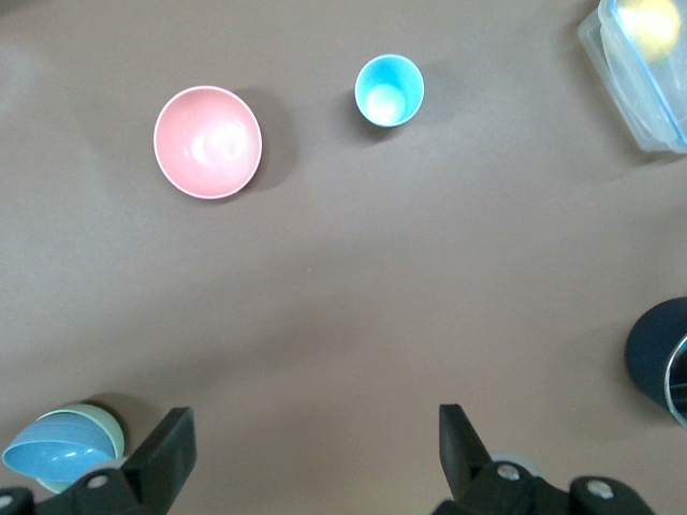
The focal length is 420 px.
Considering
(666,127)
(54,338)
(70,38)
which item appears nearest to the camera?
(666,127)

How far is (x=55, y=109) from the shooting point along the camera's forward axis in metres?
0.560

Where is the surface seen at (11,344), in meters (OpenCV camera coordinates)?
(-0.509, 0.130, 0.625)

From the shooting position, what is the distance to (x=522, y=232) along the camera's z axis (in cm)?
55.8

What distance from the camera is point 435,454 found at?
620mm

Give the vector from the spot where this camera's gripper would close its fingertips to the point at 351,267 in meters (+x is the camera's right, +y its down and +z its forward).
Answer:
(0.018, -0.048, 0.414)

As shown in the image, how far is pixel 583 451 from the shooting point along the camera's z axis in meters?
0.609

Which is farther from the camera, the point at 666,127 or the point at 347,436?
the point at 347,436

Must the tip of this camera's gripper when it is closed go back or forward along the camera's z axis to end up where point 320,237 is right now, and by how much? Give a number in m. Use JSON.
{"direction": "forward", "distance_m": 0.409}

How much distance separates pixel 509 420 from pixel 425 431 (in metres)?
0.123

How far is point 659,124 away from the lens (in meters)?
0.489

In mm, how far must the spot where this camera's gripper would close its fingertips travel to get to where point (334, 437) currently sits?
505

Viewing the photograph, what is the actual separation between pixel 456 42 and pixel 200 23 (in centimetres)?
33.0

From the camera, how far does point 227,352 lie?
60.9cm

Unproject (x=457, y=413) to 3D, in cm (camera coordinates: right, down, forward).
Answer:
(3.7, 5.1, 13.7)

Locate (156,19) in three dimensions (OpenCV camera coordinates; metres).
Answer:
(-0.246, -0.311, 0.533)

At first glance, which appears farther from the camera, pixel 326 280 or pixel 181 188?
pixel 326 280

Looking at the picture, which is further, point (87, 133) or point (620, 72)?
point (87, 133)

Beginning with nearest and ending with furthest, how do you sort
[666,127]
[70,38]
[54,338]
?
[666,127] < [70,38] < [54,338]

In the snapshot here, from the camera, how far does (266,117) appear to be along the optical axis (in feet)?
1.799

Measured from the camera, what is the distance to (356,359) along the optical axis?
0.600 metres

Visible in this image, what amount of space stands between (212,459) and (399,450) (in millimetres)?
291

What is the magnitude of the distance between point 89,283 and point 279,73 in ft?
1.329

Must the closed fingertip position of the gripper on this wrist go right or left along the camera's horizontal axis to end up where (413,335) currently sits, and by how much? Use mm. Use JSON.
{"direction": "right", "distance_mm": 107}

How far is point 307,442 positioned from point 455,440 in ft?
1.830

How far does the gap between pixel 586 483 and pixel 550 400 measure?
1.883 ft

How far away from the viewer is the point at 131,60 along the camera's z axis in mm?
544
